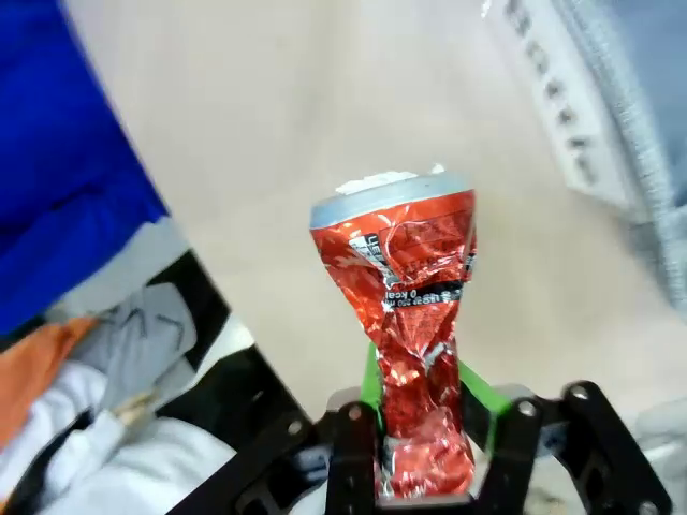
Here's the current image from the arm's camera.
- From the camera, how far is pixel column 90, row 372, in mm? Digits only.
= 743
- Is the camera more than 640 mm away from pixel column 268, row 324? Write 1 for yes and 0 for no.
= 0
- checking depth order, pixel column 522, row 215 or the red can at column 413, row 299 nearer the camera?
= red can at column 413, row 299
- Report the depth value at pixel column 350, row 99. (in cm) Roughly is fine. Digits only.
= 24
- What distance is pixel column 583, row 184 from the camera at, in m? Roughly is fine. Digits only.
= 0.17
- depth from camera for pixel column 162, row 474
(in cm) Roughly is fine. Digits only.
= 35
